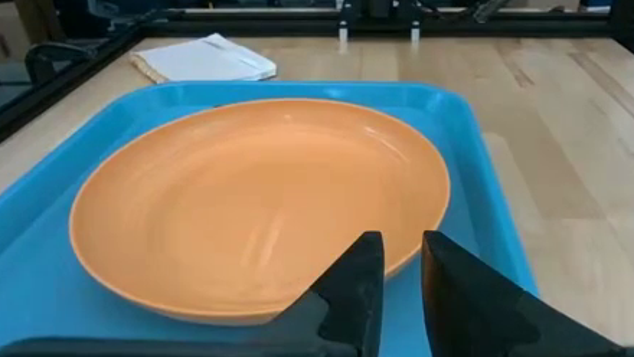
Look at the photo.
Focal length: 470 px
Question: please estimate depth for point (532, 226)
Answer: Its depth is about 32.4 cm.

Question: What's the camera's distance to point (568, 324)?
Answer: About 6.0 cm.

Question: Depth to point (618, 340), please.
Answer: I'd estimate 24.1 cm.

Question: If I'm looking through this camera, how far away is point (440, 172)?
Answer: 32.7 cm, roughly.

Question: Distance from point (568, 324) to point (22, 225)?
Answer: roughly 37.7 cm

Question: Could you check if point (22, 225) is closer to the camera than 25 cm? Write 1 for yes and 0 for no.
Answer: 0

Question: How much distance separates the camera from point (401, 5)?
Answer: 68.9 cm or so.

